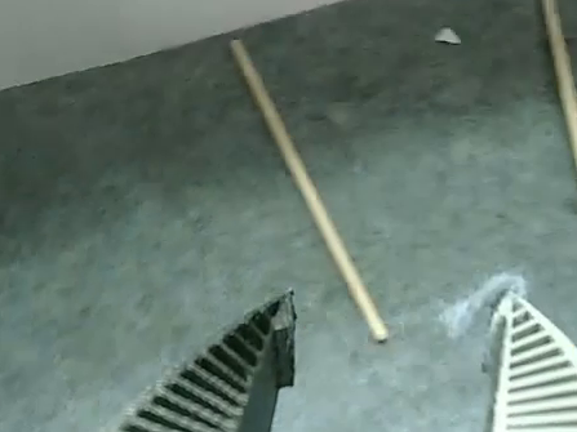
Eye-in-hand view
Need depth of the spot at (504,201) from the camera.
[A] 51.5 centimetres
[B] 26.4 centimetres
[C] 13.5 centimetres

B

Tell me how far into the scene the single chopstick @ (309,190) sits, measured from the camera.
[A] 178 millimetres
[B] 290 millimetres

B

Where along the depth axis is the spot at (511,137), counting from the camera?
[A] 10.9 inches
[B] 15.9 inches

A

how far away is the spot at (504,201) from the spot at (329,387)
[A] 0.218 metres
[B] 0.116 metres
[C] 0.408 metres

B

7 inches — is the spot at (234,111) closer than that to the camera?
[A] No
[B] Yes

A

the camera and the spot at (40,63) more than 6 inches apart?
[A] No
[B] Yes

B

